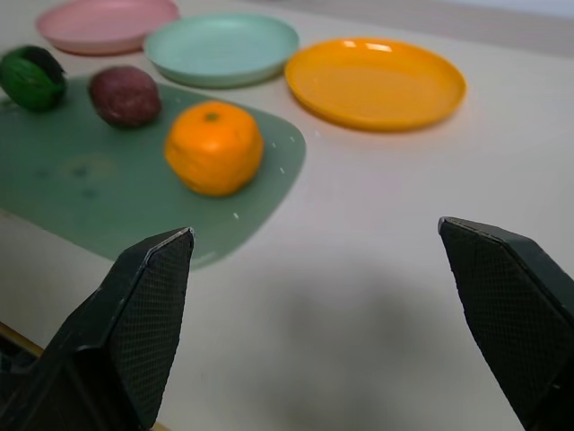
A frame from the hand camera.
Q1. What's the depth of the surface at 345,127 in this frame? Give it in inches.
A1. Close to 13.8in.

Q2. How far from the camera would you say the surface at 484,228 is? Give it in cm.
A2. It's 8.4cm away.

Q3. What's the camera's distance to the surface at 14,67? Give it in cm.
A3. Estimated at 32.1cm.

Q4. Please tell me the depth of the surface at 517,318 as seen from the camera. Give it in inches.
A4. Roughly 2.7in.

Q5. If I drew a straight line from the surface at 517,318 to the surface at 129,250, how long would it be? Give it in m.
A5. Close to 0.080m.

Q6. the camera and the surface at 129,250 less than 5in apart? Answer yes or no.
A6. Yes.

